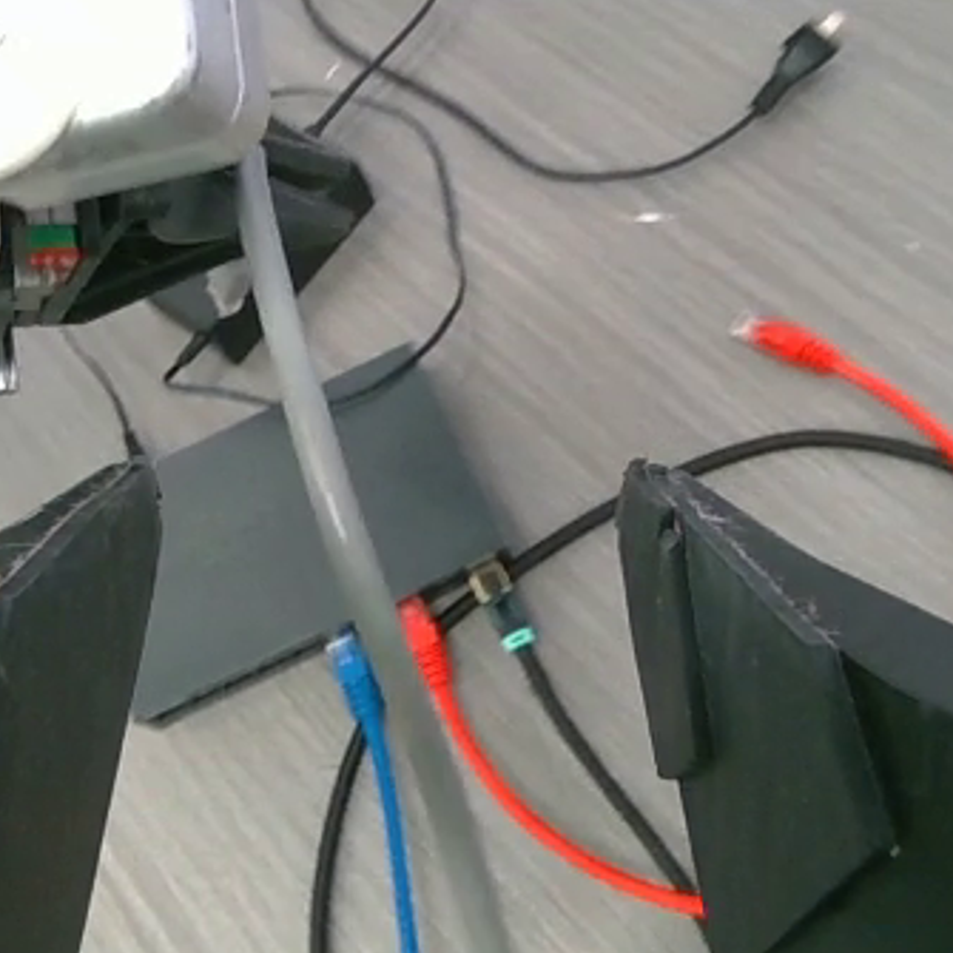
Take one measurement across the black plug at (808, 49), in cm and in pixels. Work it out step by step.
True size ≈ 6.0 cm
Endpoints: (751, 108), (843, 15)
Size in the image = √((843 − 751)² + (108 − 15)²) = 131 px
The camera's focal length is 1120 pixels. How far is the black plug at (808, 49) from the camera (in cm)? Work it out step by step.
Distance from the camera = focal length × true size ÷ size in the image = 1120 × 6.0 ÷ 131 = 51.3 cm
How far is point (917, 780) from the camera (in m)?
0.06
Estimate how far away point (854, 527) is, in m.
0.42
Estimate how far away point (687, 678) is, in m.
0.11
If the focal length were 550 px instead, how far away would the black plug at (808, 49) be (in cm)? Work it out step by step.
Distance from the camera = focal length × true size ÷ size in the image = 550 × 6.0 ÷ 131 = 25.2 cm
